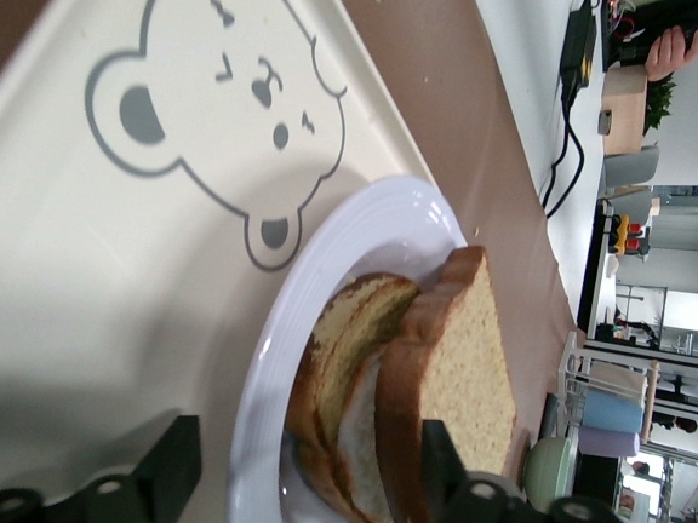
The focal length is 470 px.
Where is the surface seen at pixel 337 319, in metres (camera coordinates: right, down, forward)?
(-0.005, 0.026, 0.210)

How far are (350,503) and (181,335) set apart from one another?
10.8cm

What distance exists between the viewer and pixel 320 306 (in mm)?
172

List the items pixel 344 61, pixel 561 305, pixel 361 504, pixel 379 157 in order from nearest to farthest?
pixel 361 504 → pixel 344 61 → pixel 379 157 → pixel 561 305

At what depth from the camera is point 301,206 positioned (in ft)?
0.68

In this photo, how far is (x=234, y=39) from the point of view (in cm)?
16.7

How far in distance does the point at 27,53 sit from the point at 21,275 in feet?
0.17

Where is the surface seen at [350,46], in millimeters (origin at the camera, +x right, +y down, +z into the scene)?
(1, -99, 218)

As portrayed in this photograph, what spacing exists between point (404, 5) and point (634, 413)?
992 millimetres

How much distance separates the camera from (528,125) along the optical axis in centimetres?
56.8

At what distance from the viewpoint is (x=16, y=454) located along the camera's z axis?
0.12 metres

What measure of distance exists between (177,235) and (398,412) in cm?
9.8

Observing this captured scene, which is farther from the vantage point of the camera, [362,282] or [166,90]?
[362,282]

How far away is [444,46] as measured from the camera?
1.065ft

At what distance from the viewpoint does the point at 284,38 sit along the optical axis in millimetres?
188

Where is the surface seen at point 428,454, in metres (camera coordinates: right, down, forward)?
(0.024, 0.059, 0.141)

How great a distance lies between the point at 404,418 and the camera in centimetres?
16.7

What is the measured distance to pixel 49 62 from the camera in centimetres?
11.6

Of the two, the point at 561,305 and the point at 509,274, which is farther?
the point at 561,305

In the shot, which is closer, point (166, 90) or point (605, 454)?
point (166, 90)

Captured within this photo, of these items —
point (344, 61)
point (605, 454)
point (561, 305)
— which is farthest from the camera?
point (605, 454)

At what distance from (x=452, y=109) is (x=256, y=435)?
0.936 feet

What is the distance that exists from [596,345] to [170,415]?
125.2 centimetres
